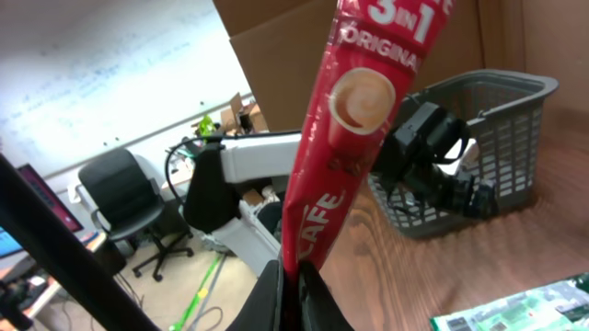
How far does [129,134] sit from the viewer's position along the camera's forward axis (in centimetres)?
268.0

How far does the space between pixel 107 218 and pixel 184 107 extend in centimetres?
116.5

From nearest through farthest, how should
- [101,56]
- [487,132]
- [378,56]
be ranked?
[378,56]
[487,132]
[101,56]

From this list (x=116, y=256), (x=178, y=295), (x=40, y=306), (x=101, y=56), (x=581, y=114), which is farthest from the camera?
(x=116, y=256)

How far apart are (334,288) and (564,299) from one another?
0.419 m

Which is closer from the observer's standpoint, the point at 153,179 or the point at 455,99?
the point at 455,99

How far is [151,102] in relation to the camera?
255.3 centimetres

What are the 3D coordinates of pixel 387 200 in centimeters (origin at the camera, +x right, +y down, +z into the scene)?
(22.1, 8.3, 68.5)

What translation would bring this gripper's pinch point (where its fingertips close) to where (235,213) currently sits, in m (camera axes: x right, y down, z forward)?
(-0.079, 0.034, 0.327)

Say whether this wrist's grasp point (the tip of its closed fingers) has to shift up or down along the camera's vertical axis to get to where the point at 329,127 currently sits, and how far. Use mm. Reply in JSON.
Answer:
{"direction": "up", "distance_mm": 45}

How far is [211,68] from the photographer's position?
2.430 metres

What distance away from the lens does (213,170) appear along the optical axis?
14.97 inches

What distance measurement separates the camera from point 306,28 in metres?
0.890

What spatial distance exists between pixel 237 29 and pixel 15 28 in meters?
2.538

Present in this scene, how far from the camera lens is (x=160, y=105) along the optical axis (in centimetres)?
255.8

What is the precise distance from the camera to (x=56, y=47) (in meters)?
2.378

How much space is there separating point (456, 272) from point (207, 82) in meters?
2.313

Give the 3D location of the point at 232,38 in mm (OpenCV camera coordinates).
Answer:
(-180, -387, 907)

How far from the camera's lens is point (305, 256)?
0.096 metres

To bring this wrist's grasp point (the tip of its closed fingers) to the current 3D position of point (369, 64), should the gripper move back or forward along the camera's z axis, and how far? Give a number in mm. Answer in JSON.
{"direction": "back", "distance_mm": 19}

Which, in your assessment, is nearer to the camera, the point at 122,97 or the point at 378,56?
the point at 378,56

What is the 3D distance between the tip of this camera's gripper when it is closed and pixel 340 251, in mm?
755

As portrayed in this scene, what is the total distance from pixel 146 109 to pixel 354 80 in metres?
2.846

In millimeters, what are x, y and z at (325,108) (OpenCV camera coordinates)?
(9, -15, 81)

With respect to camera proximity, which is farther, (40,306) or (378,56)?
(40,306)

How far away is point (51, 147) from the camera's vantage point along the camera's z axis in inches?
108.36

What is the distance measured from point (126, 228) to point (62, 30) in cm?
164.6
